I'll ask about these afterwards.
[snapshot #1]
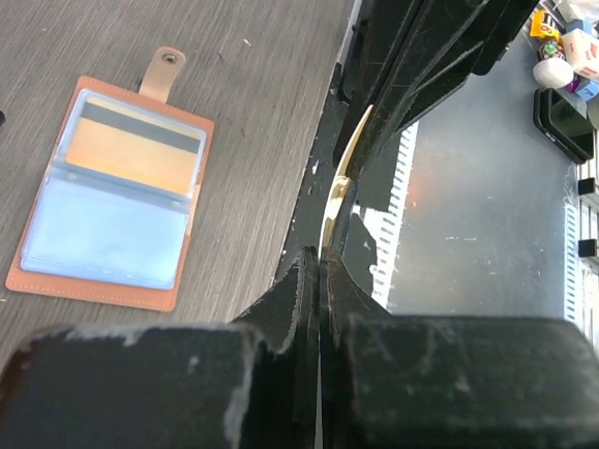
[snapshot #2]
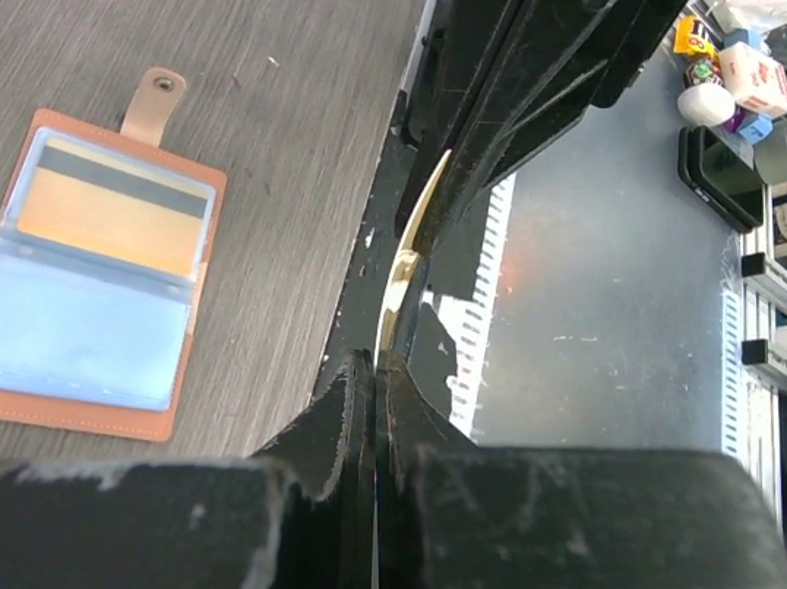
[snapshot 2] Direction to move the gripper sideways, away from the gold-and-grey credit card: right.
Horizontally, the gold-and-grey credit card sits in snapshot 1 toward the left.
